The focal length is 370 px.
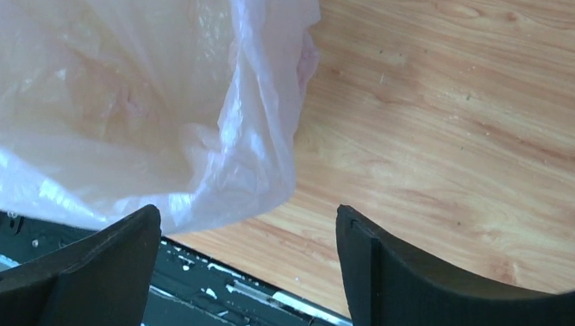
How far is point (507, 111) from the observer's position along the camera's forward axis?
1.317 feet

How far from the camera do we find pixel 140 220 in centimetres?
12.1

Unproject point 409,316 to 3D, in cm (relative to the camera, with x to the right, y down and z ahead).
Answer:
(2.5, 3.2, 7.8)

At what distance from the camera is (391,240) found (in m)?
0.105

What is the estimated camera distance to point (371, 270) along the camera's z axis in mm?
103

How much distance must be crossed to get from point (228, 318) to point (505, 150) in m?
0.372

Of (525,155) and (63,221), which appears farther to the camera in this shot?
(525,155)

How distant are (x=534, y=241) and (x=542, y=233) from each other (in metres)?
0.012

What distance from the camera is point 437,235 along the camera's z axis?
420 mm

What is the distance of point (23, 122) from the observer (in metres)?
0.264

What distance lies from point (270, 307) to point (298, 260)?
7.0 centimetres

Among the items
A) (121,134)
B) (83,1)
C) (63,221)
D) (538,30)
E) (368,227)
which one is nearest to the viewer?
(368,227)

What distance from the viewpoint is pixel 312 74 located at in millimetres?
418

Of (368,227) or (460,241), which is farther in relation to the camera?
(460,241)

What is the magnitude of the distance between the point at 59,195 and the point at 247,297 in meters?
0.323

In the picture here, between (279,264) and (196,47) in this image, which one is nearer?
(196,47)

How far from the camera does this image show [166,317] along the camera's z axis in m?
0.469

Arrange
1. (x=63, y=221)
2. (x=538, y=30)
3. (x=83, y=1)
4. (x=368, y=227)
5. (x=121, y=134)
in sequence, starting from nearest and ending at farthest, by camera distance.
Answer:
(x=368, y=227) → (x=63, y=221) → (x=83, y=1) → (x=121, y=134) → (x=538, y=30)

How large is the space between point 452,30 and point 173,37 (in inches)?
11.31

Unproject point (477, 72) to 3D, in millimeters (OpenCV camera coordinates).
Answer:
(198, -95, 402)

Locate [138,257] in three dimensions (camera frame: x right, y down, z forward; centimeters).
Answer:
(-4.9, 3.1, 11.8)

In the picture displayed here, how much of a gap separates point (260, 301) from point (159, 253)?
143 mm

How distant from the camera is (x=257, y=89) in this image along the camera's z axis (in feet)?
0.550
